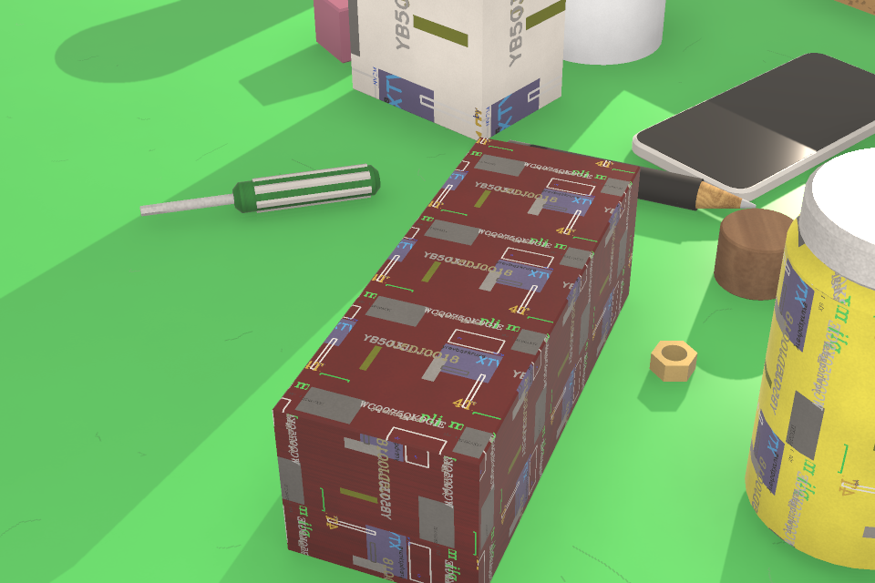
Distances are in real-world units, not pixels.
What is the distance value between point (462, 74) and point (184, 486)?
282 millimetres

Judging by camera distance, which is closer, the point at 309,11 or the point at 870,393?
the point at 870,393

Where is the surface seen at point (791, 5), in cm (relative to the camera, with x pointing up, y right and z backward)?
(17.8, 22.0, -81.4)

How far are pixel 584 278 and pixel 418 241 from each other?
6.3 centimetres

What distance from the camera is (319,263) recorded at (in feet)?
1.939

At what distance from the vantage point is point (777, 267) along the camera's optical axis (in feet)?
1.816

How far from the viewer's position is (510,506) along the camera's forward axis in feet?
1.447

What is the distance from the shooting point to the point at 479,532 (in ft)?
1.340

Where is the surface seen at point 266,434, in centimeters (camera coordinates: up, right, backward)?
(-5.5, -6.5, -49.8)

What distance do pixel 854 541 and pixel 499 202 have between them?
18.1cm

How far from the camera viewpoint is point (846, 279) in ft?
1.257

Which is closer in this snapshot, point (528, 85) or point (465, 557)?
point (465, 557)

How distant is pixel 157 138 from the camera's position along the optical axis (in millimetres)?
687

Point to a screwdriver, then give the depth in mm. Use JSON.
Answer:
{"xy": [286, 191], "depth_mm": 619}

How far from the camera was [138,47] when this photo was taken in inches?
30.55

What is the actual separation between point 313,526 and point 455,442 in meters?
0.069

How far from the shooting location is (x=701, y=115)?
2.240 ft

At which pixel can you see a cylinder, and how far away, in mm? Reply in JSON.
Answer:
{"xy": [751, 252], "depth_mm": 550}

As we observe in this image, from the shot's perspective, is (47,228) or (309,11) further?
(309,11)
